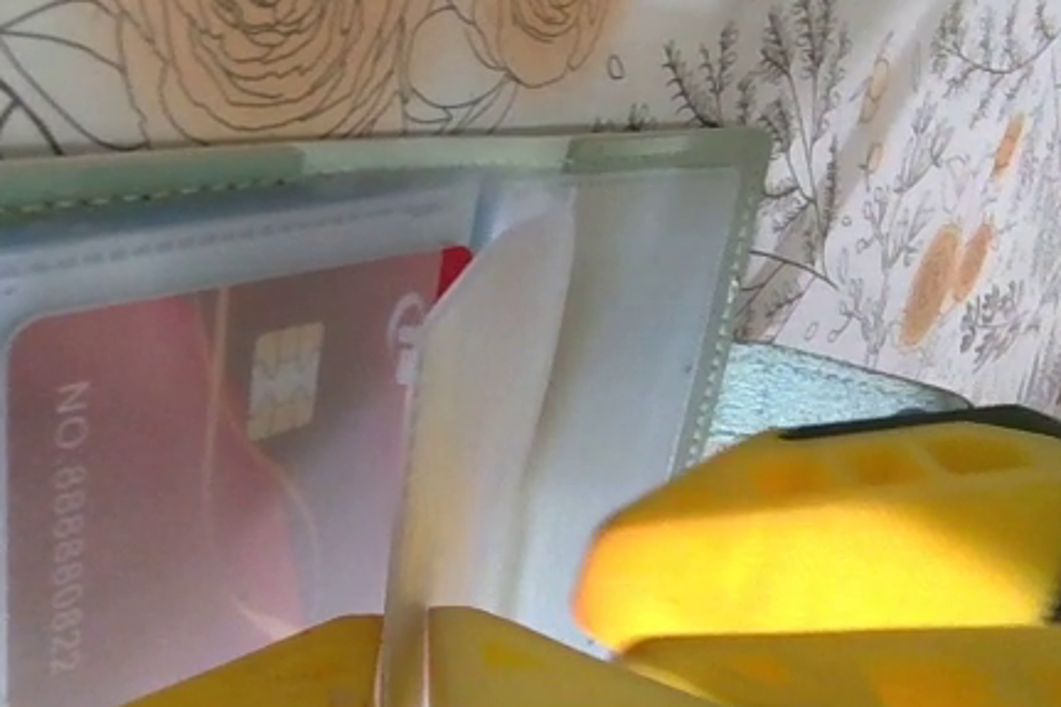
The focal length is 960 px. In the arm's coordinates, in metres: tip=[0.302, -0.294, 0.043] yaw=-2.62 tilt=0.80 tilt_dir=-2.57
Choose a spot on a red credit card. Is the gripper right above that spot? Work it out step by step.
Red credit card: pixel (176, 479)
Spot straight below the gripper: (314, 591)
Error right in the image ≈ -0.016 m
Error up in the image ≈ 0.022 m
Image right, in the arm's axes = (cos(yaw), sin(yaw)) = (cos(-2.62), sin(-2.62)) = (-0.867, -0.498)
Image up, in the arm's axes = (-sin(yaw), cos(yaw)) = (0.498, -0.867)
Move = error right × image right + error up × image up = -0.016 × (-0.867, -0.498) + 0.022 × (0.498, -0.867) = (0.025, -0.011) m
New position = tip + move = (0.302, -0.294) + (0.025, -0.011) = (0.327, -0.305) m
Distance to move = √(0.025² + (-0.011)²) = 0.027 m
Lined up (within 0.02 m)? 0.027 ≥ 0.02, so no
